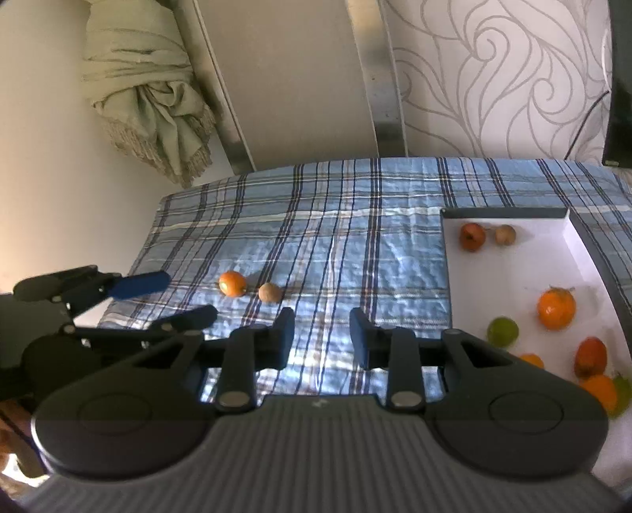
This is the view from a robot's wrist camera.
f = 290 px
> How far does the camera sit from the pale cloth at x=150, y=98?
456 mm
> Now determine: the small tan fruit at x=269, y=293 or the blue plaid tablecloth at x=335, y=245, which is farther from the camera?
The blue plaid tablecloth
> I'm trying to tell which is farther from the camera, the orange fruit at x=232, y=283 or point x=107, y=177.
Point x=107, y=177
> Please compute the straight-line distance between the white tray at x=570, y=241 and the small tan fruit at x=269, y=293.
355 mm
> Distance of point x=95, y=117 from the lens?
433 mm
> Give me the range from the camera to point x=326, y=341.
272 mm
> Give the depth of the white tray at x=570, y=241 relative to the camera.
245 mm
